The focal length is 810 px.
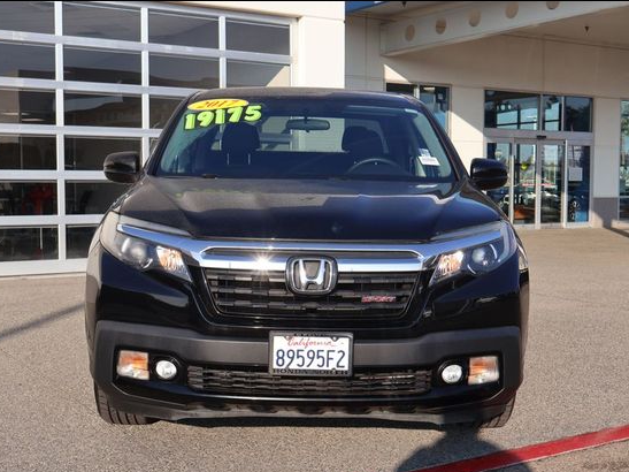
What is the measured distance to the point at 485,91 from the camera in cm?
1788

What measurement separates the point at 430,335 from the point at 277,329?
610 mm

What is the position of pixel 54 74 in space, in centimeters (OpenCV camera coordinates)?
(-330, -205, 1025)

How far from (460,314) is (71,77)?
8339 mm

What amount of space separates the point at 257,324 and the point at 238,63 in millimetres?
8877

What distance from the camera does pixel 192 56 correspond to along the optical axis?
1120cm

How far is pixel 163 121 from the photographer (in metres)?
11.2

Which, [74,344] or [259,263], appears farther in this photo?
[74,344]

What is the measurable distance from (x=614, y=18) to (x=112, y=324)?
15.3 m

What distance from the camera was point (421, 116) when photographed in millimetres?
4967

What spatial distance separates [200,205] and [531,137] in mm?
16317

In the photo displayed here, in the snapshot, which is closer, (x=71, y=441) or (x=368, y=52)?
(x=71, y=441)

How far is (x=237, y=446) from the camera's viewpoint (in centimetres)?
383

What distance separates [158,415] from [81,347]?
294 centimetres

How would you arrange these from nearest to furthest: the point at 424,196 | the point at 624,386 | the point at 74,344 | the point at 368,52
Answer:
1. the point at 424,196
2. the point at 624,386
3. the point at 74,344
4. the point at 368,52

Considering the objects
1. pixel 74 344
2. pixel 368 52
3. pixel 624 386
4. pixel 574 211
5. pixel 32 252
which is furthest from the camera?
pixel 574 211

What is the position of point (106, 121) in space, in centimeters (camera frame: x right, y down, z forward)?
(-274, -151, 1064)

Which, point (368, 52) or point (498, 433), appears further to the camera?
point (368, 52)

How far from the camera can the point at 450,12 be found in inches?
598

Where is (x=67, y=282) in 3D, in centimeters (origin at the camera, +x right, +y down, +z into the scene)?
(-297, 56, 967)

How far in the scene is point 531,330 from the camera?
22.6 ft

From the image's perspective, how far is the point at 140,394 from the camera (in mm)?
3294

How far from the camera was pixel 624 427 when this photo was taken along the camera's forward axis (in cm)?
424
